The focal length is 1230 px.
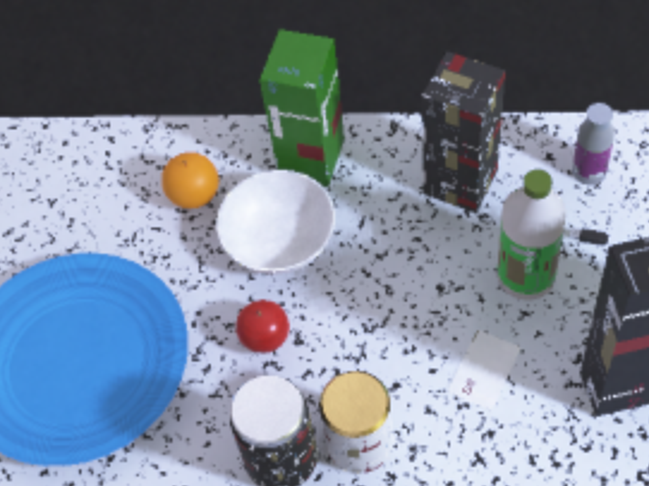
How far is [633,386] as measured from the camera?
130.0 cm

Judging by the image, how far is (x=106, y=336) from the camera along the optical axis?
1.446 m

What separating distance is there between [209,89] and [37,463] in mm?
1239

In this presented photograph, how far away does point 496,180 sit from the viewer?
1.521 m

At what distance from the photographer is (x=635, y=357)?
123.6 centimetres

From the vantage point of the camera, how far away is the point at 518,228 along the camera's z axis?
1315mm

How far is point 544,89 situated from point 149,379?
125.8 centimetres

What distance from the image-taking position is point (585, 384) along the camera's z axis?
136.3cm

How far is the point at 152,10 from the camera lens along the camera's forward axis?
2579 millimetres

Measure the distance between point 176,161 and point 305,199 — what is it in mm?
165

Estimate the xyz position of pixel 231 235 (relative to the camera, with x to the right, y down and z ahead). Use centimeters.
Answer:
(-11.3, -0.9, 148.4)

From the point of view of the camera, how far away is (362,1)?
8.363ft

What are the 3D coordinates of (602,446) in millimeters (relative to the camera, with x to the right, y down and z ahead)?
(301, 220, 1334)

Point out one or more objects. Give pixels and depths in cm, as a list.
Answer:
- bottle (530, 238): 131.4 cm
- jar (274, 432): 122.5 cm
